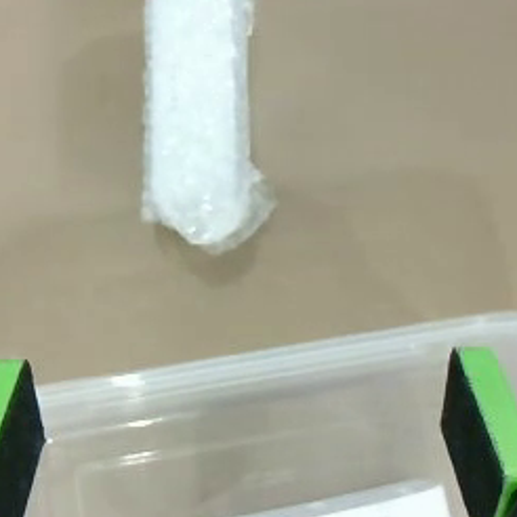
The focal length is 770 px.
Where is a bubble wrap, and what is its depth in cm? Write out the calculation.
Position in the image: (209, 192)
Endpoints: (146, 105), (246, 105)
Size in pixels = 246 - 146 = 100 px
Physical size ≈ 5.7 cm
Depth = focal length × physical size / size in pixels = 770 × 5.7 / 100 = 43.9 cm
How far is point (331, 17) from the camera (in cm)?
53.7
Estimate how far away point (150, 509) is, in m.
0.435
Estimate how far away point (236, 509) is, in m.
0.437
